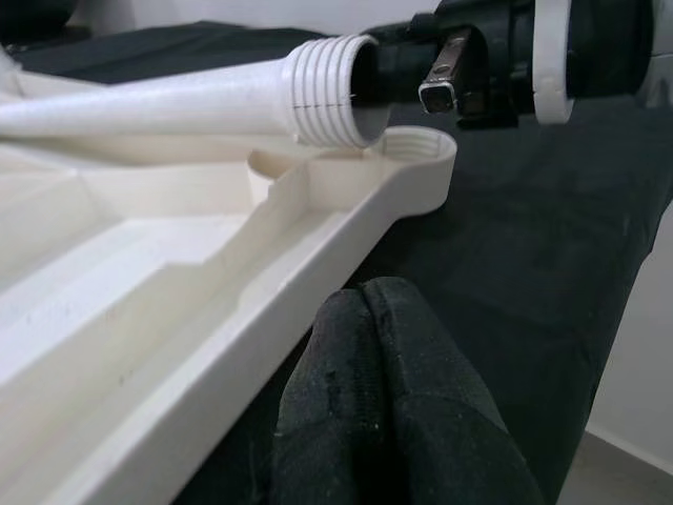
How far does the surface at (131, 38) sit from the surface at (374, 307)?
Answer: approx. 885 mm
What's nearer the camera in this picture, the surface at (208, 450) or the surface at (374, 307)?
Answer: the surface at (374, 307)
Straight-line distance, the surface at (282, 219) to the surface at (361, 158)?
Answer: approx. 56 mm
between the surface at (131, 38) and the surface at (361, 158) which is further from camera
Answer: the surface at (131, 38)
For this image, determine the depth of the surface at (57, 251).
Answer: approx. 233 mm
